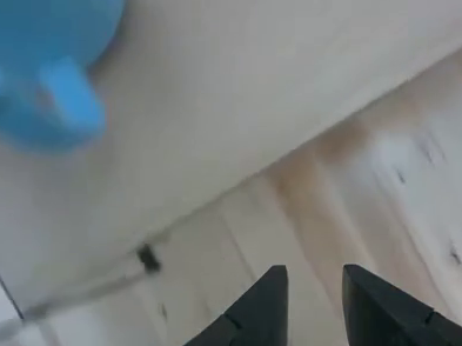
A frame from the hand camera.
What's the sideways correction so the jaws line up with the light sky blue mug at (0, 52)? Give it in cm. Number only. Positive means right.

-8.6

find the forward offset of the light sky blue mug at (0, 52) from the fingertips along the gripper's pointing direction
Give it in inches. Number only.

0.6

